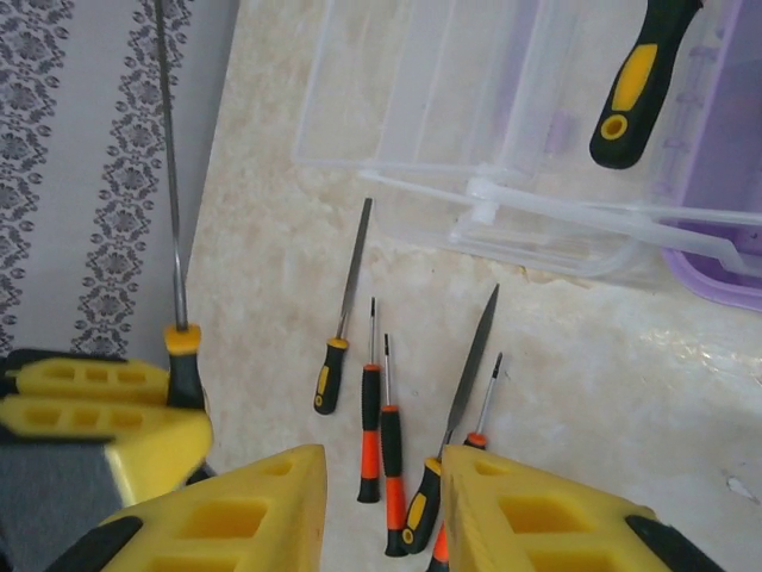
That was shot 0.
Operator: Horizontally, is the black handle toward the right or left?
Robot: Right
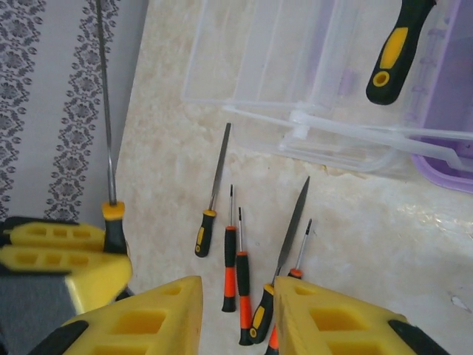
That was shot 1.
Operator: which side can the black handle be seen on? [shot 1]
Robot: Right
